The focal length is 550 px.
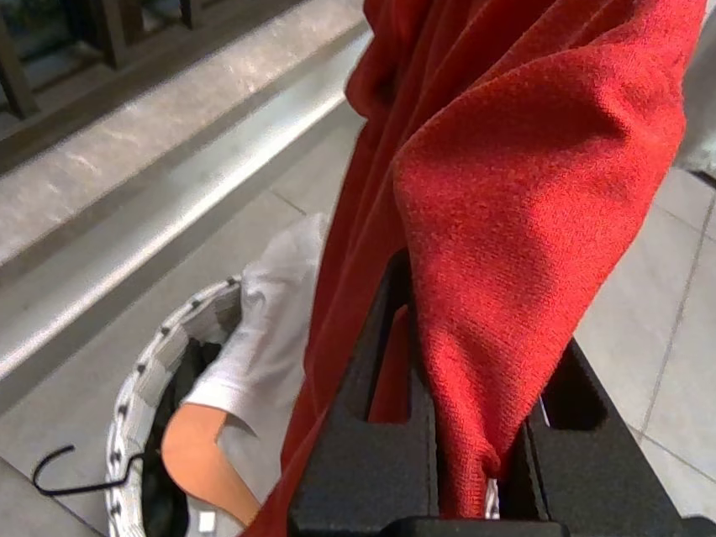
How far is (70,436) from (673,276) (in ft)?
4.00

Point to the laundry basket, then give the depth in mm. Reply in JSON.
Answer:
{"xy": [128, 447], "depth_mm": 497}

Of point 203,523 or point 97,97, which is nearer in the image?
point 203,523

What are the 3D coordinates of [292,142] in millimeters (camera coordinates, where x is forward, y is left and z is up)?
(1055, 122, 237)

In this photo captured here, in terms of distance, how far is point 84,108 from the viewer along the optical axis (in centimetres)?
70.9

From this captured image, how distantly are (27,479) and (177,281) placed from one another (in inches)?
14.06

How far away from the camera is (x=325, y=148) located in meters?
1.20

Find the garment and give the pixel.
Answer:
(541, 229)

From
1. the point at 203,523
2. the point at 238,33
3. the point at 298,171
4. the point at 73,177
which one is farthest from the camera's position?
the point at 298,171

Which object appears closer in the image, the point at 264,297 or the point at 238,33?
the point at 264,297

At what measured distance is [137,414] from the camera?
0.52m

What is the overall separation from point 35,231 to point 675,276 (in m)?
1.23

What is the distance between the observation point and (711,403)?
1038 millimetres

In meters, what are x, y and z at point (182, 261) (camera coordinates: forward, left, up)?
(0.979, 0.301, 0.011)

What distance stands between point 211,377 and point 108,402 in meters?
0.39

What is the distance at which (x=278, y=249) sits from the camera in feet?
1.99

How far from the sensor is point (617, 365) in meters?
1.04

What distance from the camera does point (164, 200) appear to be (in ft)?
2.71

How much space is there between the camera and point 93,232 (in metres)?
0.73
